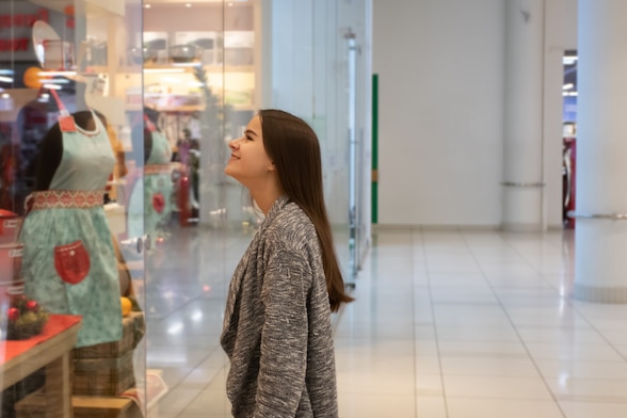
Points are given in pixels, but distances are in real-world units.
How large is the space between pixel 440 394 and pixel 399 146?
33.3ft

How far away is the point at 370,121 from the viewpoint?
12.2 m

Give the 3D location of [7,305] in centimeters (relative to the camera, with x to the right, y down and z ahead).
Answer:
(-81, 26, 225)

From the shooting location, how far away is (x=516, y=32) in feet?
44.4

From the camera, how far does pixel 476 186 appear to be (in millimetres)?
14231

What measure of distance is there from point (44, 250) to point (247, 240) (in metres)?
1.48

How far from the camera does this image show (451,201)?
47.0ft

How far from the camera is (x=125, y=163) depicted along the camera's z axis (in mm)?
3444

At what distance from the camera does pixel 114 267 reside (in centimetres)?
297

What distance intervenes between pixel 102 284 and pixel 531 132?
11.4m

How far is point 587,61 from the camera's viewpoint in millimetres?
7089

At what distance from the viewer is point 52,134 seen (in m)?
2.65

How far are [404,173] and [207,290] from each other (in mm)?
10225

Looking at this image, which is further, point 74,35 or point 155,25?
point 155,25

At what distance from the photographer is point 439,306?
23.0ft

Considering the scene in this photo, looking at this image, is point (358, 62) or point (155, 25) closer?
point (155, 25)

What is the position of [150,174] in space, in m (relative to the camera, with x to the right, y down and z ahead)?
(-0.89, -0.19, 4.64)

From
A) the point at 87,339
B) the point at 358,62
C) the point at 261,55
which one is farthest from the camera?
the point at 358,62

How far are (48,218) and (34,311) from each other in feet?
1.15

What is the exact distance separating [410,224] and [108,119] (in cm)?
1155

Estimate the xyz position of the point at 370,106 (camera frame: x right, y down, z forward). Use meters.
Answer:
(0.81, -1.46, 12.00)

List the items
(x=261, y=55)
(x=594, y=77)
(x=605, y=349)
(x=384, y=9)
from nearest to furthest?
1. (x=261, y=55)
2. (x=605, y=349)
3. (x=594, y=77)
4. (x=384, y=9)

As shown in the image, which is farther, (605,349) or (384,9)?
(384,9)
